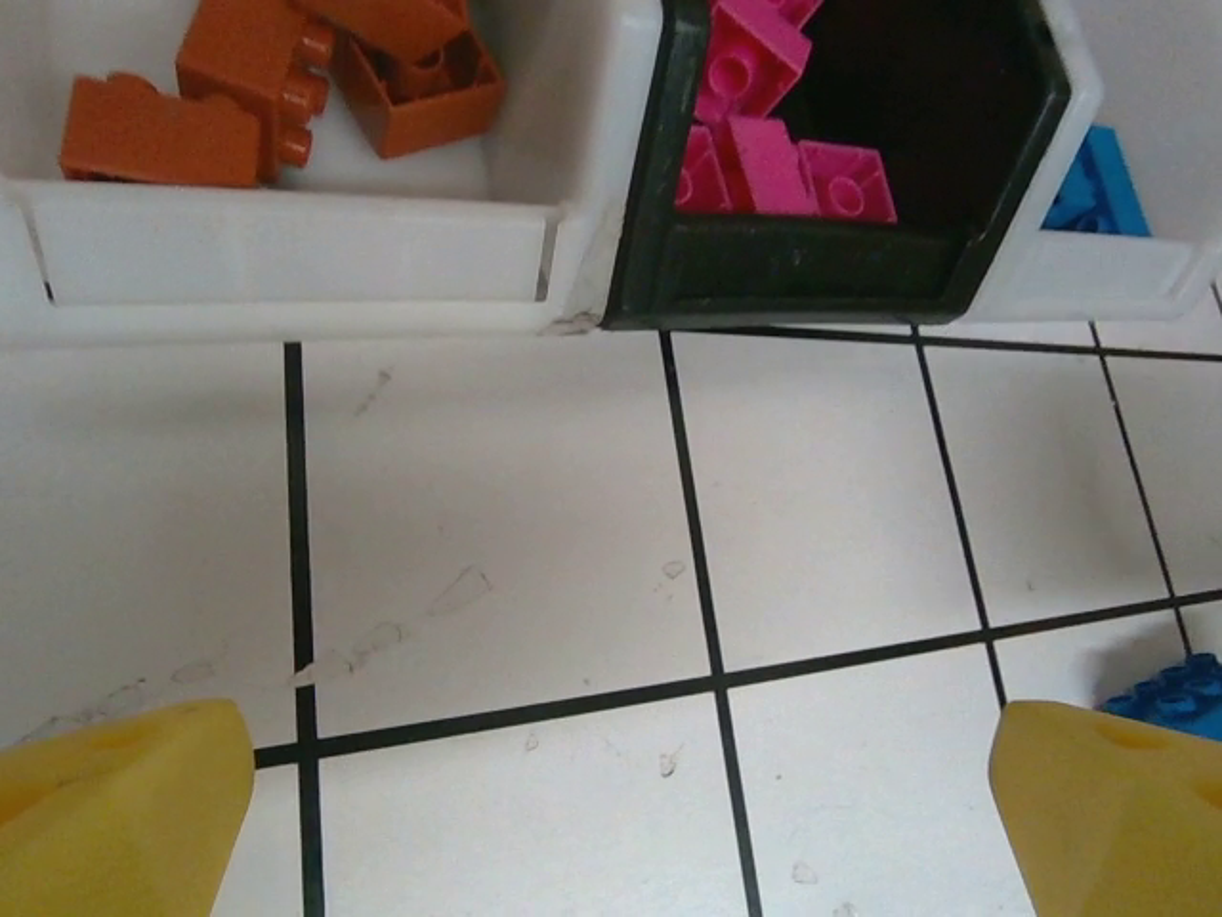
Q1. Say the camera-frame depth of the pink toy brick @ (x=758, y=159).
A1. Maybe 20.6 cm.

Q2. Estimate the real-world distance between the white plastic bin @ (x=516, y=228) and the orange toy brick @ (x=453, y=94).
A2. About 5.4 cm.

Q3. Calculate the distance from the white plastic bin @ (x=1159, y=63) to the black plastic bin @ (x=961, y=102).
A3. Roughly 12.9 cm.

